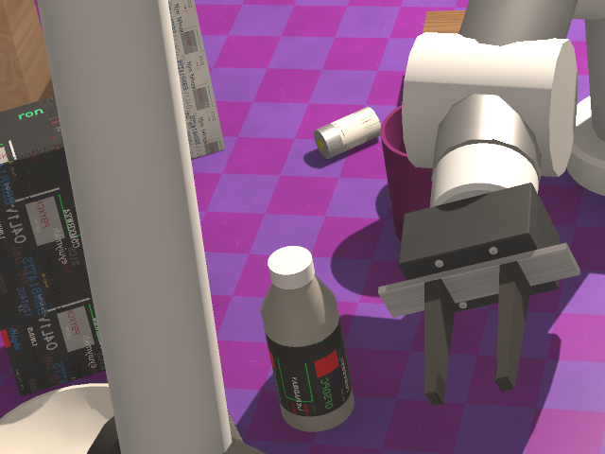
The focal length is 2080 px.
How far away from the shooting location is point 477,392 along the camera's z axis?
1465 mm

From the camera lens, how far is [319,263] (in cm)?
160.2

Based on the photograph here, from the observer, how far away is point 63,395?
1482 mm

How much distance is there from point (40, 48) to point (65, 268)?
1.37 metres

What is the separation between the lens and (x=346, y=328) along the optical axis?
1538mm

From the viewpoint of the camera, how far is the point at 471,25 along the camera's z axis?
4.342 ft

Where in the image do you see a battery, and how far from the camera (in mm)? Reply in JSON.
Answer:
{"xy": [347, 132], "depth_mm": 1692}

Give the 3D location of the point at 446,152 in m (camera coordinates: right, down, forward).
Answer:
(0.088, -0.045, 1.271)

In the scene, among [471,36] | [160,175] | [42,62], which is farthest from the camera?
[42,62]

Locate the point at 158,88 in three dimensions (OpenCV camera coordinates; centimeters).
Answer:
(-7.0, -6.8, 101.5)

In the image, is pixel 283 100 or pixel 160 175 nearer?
pixel 160 175

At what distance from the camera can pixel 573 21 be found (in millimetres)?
1808

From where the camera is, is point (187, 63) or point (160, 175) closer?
point (160, 175)

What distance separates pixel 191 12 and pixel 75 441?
372 millimetres

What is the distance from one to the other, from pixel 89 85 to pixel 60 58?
0.02 metres

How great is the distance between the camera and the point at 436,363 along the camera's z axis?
46.37 inches

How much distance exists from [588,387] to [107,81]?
57.0 centimetres

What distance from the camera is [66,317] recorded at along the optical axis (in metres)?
1.50
